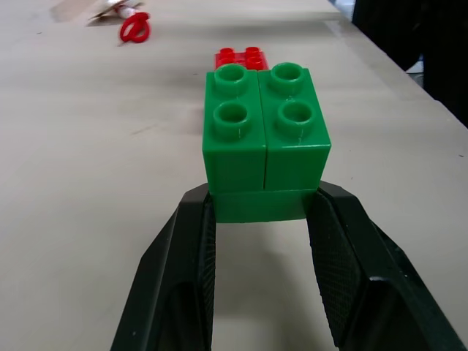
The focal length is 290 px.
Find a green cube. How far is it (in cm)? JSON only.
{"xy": [262, 140], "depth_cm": 7.5}
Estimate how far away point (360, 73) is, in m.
0.231
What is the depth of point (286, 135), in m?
0.076
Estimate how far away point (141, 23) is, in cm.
29.9
